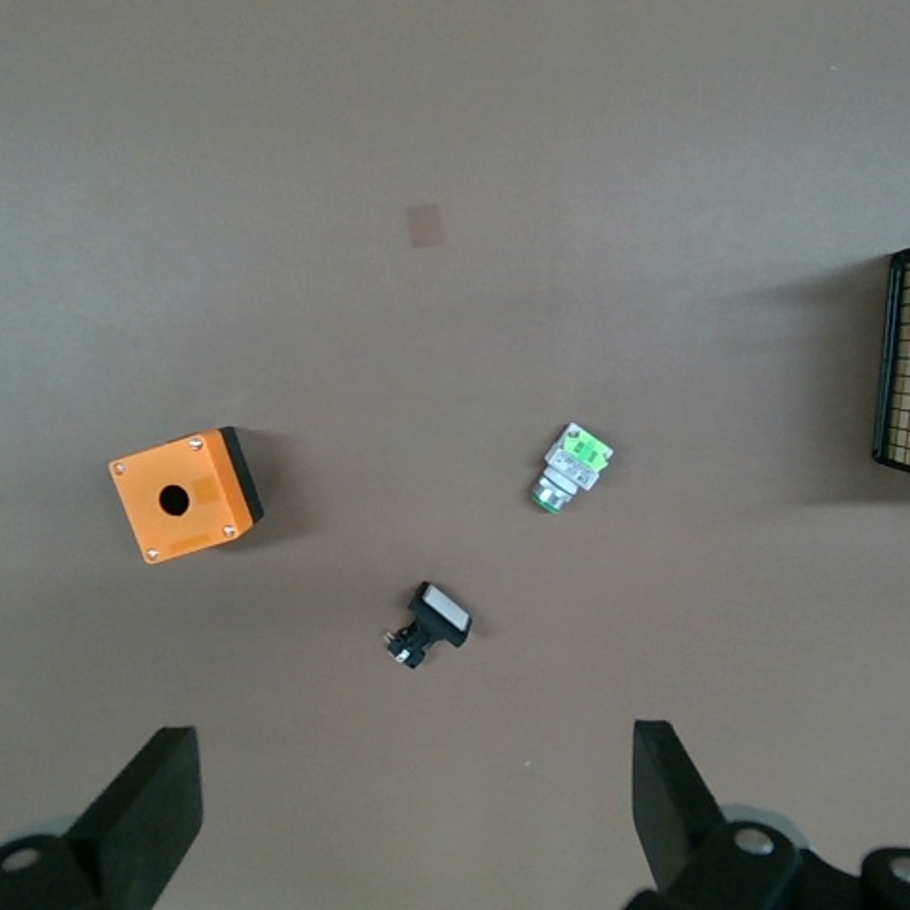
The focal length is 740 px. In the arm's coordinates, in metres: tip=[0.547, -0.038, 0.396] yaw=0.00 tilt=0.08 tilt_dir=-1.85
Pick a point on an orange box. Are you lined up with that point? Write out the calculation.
Orange box: at (188, 493)
Going straight down, the gripper lands at: (465, 457)
Gap right in the picture ~ -0.188 m
Gap up in the picture ~ -0.011 m
Picture right, in the arm's axes = (cos(yaw), sin(yaw)) = (cos(0.00), sin(0.00)) = (1.000, 0.000)
Picture up, in the arm's axes = (-sin(yaw), cos(yaw)) = (0.000, 1.000)
Move = gap right * picture right + gap up * picture up = -0.188 * (1.000, 0.000) + (-0.011) * (0.000, 1.000) = (-0.188, -0.011) m
Target = tip + move = (0.547, -0.038) + (-0.188, -0.011) = (0.359, -0.049) m
Distance to move = sqrt((-0.188)**2 + (-0.011)**2) = 0.188 m
Lined up (within 0.02 m)? 0.188 >= 0.02, so no
